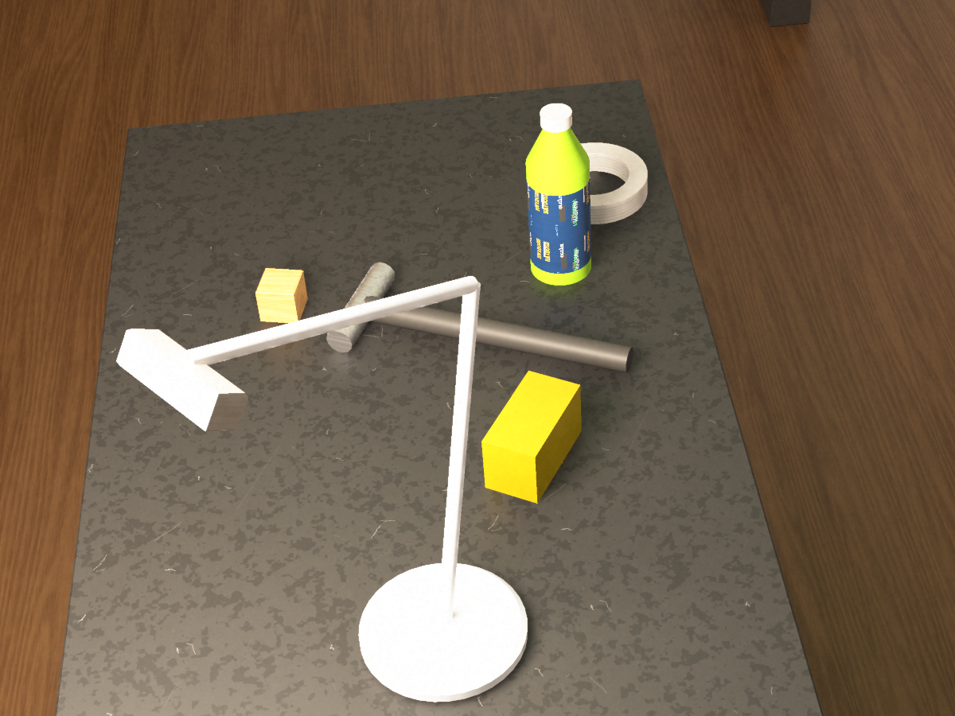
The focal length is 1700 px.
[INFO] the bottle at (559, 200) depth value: 5.4 feet
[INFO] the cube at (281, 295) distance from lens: 5.5 feet
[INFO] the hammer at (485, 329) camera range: 5.3 feet
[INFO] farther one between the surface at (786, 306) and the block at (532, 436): the surface at (786, 306)
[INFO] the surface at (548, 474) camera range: 4.9 feet
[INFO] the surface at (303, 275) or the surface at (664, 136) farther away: the surface at (664, 136)
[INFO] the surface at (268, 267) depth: 5.8 feet
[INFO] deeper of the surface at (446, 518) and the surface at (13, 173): the surface at (13, 173)
